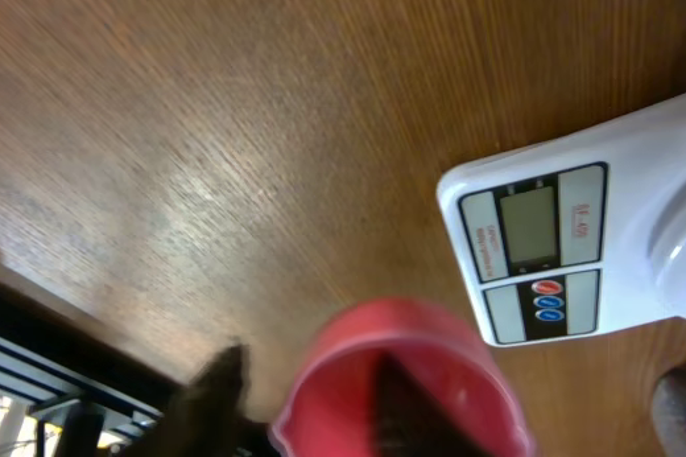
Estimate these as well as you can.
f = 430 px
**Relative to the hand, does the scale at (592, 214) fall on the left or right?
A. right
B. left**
A. right

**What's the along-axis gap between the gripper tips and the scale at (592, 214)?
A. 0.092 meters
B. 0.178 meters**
A. 0.092 meters

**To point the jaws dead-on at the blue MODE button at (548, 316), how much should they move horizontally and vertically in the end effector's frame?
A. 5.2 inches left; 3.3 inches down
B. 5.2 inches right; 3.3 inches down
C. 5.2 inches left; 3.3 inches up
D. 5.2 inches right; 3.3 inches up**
B. 5.2 inches right; 3.3 inches down

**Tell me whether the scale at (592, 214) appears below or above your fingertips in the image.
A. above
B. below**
A. above

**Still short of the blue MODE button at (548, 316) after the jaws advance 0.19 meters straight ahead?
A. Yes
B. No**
B. No

